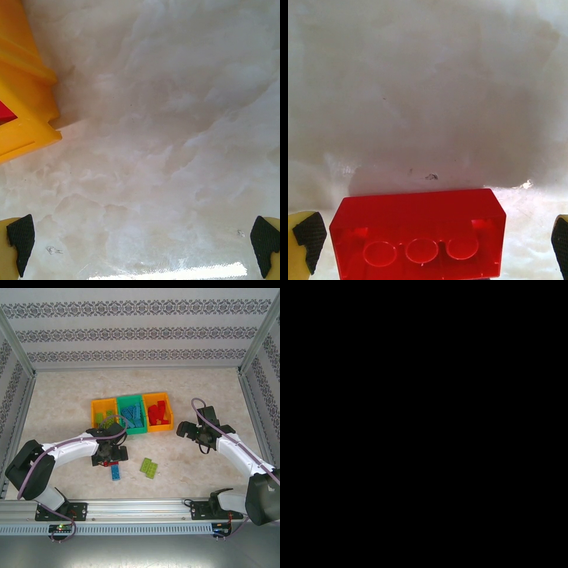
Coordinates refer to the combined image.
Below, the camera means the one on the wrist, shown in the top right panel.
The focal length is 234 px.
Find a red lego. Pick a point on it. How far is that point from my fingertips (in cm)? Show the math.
Where the fingertips would meet: pixel (437, 224), depth ≈ 9.4 cm
Red lego: pixel (419, 233), depth ≈ 8.8 cm
Forward = object depth − fingertip depth = 8.8 − 9.4 = -0.6 cm
Right of the fingertips ≈ -0.7 cm
Down from the fingertips ≈ 0.1 cm
Distance = √(forward² + right² + down²) = √((-0.6)² + (-0.7)² + 0.1²) = 0.9 cm
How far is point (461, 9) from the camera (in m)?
0.083
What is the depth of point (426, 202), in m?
0.098
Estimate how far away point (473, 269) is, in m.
0.095
